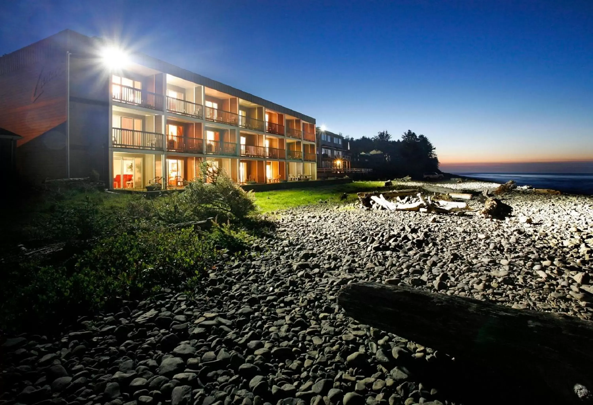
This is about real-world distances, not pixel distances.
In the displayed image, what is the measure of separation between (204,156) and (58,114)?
8.40m

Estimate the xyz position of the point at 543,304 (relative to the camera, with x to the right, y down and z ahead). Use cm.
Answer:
(315, 130, 392)

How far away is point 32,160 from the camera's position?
612 inches

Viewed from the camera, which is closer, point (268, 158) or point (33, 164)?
point (33, 164)

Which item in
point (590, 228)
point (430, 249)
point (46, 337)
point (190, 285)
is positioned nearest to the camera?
point (46, 337)

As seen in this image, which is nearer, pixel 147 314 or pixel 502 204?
pixel 147 314

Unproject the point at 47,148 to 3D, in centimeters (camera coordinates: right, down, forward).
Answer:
(-1216, -262, 1505)

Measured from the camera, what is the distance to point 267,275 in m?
5.22

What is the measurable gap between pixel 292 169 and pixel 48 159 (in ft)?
73.7

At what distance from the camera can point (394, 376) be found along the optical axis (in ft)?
8.77

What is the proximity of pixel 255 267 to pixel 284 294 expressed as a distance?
4.25 feet

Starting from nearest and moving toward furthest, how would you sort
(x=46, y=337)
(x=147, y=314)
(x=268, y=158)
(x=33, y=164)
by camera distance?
1. (x=46, y=337)
2. (x=147, y=314)
3. (x=33, y=164)
4. (x=268, y=158)

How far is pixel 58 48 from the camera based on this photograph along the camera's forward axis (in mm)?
14672

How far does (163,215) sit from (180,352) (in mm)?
5671

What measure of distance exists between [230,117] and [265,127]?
13.3ft

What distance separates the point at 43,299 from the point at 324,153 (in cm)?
5166

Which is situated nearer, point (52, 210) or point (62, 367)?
point (62, 367)

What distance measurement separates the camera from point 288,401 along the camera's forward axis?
243 centimetres

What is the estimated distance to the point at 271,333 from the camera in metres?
3.43

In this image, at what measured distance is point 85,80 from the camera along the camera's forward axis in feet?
49.4

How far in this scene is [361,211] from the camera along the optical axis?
1191cm

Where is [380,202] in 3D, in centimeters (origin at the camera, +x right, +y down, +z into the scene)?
(341, 0, 1259)

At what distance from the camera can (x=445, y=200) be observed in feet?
44.9
